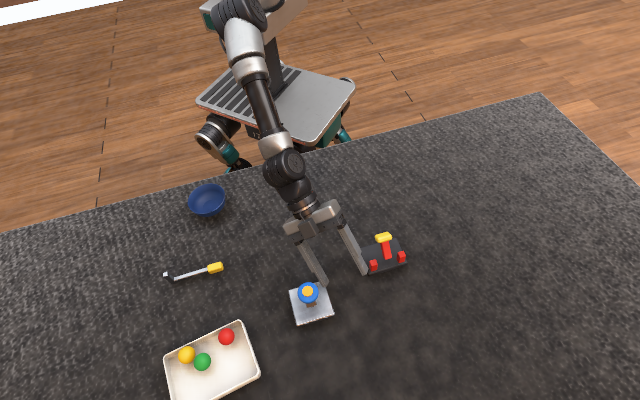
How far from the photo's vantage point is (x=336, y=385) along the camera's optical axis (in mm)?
743

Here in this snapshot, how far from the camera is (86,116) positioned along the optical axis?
2.526 metres

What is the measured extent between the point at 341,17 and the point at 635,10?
7.362 feet

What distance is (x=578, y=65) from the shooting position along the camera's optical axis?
7.983ft

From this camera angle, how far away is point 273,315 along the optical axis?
0.838 meters

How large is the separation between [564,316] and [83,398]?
1046 mm

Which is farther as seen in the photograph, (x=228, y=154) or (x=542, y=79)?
(x=542, y=79)

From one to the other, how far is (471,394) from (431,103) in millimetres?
1945

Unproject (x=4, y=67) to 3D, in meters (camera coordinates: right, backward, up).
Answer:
(-2.607, -2.990, 1.095)

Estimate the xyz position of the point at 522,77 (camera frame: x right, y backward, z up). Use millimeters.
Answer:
(1347, -2406, 815)

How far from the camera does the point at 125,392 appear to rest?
2.514ft

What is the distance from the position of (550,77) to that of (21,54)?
4.153m

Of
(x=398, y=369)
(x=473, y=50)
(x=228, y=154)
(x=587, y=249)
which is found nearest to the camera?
(x=398, y=369)

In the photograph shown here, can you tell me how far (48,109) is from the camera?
102.67 inches

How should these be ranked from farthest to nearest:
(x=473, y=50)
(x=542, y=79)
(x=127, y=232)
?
(x=473, y=50), (x=542, y=79), (x=127, y=232)

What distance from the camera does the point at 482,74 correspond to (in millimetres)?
2457

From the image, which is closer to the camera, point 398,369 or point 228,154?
point 398,369

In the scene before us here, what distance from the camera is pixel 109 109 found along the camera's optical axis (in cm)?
255.2

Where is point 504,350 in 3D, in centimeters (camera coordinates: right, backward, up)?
(38.6, -75.6, -31.5)

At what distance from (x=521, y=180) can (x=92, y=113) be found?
270.5cm

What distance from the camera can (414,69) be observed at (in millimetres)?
2547

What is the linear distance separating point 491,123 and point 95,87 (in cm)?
279.9

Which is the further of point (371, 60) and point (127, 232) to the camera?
point (371, 60)
